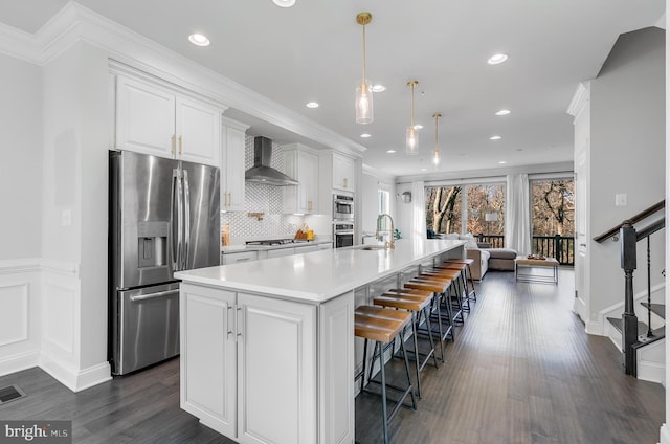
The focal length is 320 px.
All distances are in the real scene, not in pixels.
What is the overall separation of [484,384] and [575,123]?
3.80 metres

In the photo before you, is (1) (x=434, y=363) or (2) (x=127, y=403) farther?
(1) (x=434, y=363)

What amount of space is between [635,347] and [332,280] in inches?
101

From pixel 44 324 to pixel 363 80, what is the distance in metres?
3.24

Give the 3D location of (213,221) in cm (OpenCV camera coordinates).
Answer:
(-121, -1, 314)

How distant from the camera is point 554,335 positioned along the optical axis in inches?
130

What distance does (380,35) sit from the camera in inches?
100

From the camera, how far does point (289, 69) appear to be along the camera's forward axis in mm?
3150

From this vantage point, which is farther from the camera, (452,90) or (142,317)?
(452,90)

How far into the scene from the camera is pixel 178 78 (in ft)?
9.58

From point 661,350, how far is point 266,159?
4.59 meters

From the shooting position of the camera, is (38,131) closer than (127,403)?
No

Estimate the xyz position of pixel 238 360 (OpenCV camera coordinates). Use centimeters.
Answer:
(-49, 70, 160)

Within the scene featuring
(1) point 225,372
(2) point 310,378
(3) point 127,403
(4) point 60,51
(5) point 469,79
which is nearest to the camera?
(2) point 310,378

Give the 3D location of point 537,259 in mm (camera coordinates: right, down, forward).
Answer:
(3971, 729, 6215)

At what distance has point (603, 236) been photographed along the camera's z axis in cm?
322

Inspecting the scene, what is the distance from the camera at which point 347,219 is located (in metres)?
6.09

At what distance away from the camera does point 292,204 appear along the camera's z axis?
17.3 ft

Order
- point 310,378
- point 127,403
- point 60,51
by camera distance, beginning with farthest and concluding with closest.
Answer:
1. point 60,51
2. point 127,403
3. point 310,378

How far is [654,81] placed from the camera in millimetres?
3104

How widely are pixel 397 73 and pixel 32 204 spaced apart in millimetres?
3480

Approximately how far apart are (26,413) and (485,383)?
10.00 ft

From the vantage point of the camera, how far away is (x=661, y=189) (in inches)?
121
